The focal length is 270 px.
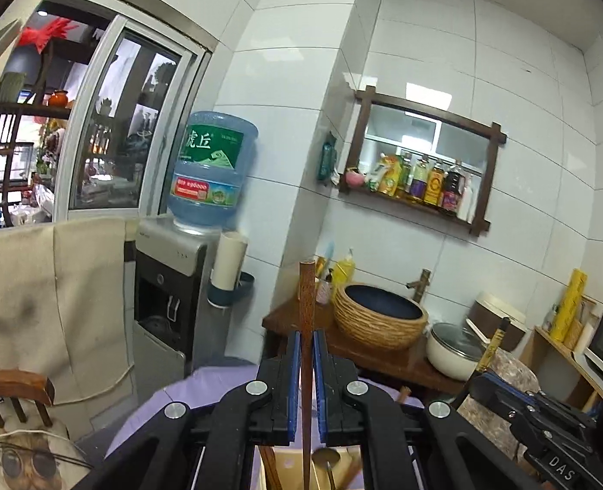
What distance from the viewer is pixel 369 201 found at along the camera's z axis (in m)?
1.231

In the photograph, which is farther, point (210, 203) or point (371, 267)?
point (371, 267)

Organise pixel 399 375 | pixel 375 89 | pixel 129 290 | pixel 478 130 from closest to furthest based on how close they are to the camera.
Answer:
pixel 399 375 < pixel 129 290 < pixel 478 130 < pixel 375 89

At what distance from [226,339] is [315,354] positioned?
1111 mm

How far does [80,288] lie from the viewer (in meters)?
0.651

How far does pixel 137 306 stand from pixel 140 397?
1.693 ft

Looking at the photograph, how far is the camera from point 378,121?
118.1cm

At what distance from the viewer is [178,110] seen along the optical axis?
873 millimetres

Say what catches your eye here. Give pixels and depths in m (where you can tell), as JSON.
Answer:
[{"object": "desk", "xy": [145, 414]}, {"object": "water dispenser", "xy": [171, 289]}, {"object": "metal spoon", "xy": [328, 464], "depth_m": 0.254}, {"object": "wooden chair", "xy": [11, 391]}, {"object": "brown wooden chopstick", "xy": [306, 367]}]

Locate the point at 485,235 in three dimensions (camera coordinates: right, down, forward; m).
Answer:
(0.877, -0.064, 1.043)

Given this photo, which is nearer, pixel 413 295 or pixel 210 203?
pixel 210 203

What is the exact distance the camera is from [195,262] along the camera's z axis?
0.745 metres

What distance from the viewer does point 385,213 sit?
1208 mm

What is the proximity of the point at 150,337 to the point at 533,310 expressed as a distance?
1.810m

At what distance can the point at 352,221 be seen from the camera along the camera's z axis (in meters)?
1.262

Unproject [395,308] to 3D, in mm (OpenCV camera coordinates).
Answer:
(411, 271, 1078)

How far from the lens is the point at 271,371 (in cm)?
9.1

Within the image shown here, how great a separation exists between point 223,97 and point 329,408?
1.226 metres
